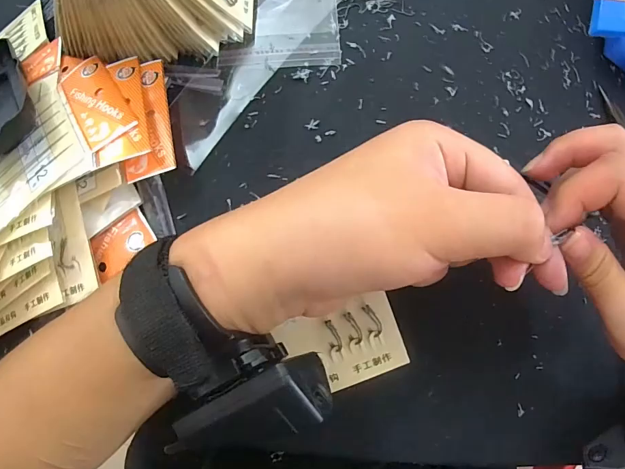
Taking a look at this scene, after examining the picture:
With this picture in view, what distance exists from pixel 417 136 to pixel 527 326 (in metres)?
0.14

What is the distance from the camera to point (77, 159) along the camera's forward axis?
0.630ft

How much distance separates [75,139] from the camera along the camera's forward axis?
0.641 ft

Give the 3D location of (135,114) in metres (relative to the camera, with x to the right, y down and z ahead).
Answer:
(-0.094, -0.066, 0.203)

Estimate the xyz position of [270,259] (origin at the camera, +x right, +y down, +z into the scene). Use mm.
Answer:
(-14, 8, 138)

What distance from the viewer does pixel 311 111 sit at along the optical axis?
0.765 ft

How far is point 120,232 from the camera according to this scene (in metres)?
0.22

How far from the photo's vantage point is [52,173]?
18.9 cm

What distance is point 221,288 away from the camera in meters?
0.14

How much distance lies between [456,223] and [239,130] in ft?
0.48

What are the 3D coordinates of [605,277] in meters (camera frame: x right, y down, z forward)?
(0.126, 0.015, 0.148)

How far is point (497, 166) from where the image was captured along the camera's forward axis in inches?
6.16

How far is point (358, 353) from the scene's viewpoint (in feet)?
0.71

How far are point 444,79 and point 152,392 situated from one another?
23.4cm

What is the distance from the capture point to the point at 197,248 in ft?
0.47
